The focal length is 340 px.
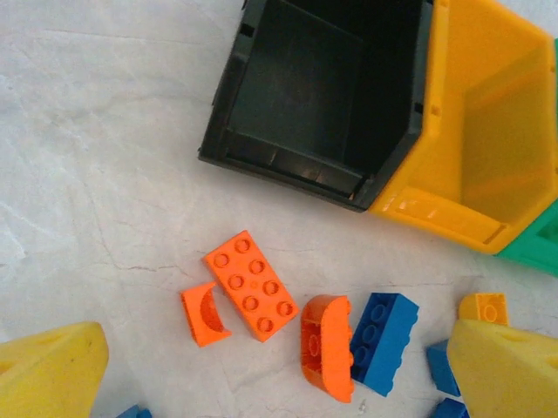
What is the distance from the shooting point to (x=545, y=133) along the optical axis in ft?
0.825

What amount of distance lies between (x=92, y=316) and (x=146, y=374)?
0.046 metres

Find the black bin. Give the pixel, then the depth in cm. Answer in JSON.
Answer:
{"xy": [296, 96], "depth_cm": 27.1}

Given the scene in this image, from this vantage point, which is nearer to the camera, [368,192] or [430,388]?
[368,192]

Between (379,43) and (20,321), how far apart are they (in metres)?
0.309

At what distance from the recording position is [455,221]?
9.81 inches

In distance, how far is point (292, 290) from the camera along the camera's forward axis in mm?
240

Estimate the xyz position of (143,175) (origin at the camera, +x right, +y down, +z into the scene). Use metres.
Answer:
(-0.085, -0.023, 0.222)

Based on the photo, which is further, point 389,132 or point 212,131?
point 389,132

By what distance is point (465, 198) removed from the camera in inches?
11.92

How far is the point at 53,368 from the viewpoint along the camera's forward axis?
0.072 m

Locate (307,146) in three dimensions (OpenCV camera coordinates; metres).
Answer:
(0.026, -0.049, 0.264)

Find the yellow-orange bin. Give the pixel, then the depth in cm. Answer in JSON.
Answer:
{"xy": [488, 131], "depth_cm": 29.9}

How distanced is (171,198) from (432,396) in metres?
0.244

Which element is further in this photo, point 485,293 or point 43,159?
point 485,293

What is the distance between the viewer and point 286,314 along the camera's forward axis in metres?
0.212

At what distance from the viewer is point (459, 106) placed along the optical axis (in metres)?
0.332

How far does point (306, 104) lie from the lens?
10.72 inches

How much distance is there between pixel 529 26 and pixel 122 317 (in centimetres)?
36.3
